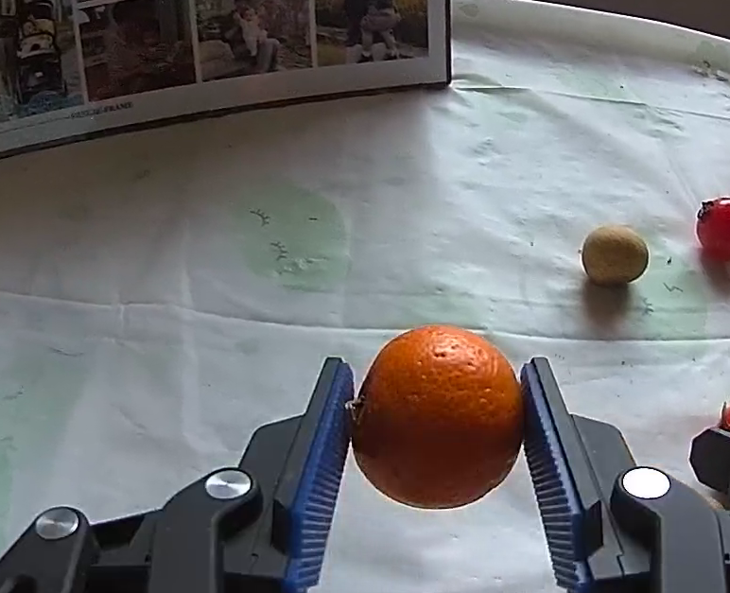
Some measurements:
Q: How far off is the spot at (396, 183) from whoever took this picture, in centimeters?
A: About 26.2 centimeters.
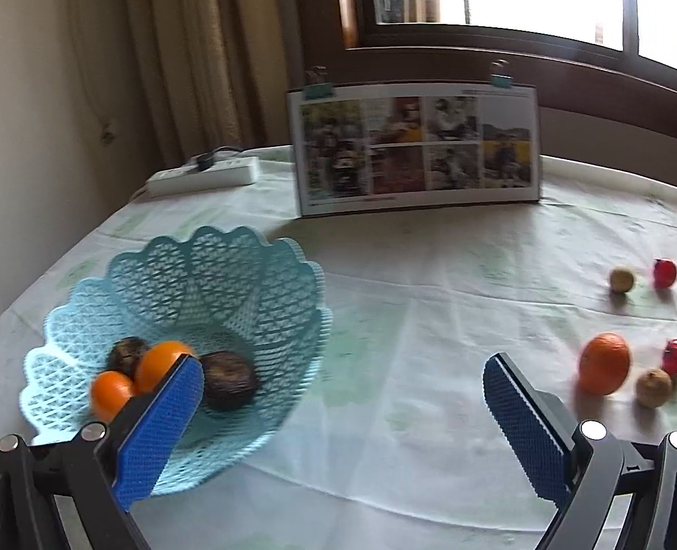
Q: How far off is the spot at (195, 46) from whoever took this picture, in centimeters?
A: About 60.8 centimeters.
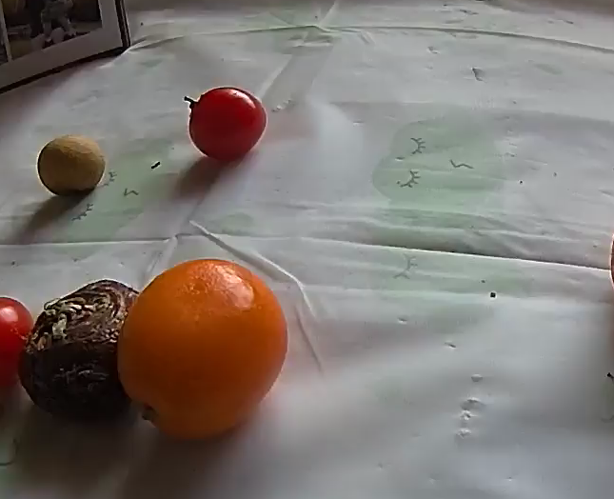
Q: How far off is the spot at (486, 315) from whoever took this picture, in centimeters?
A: About 14.7 centimeters.
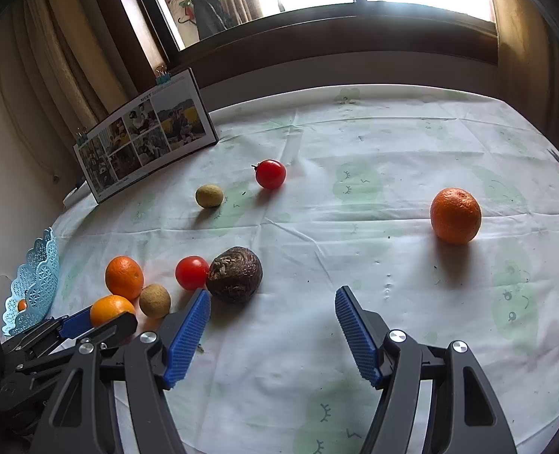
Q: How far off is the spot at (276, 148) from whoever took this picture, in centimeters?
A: About 27.6 centimeters.
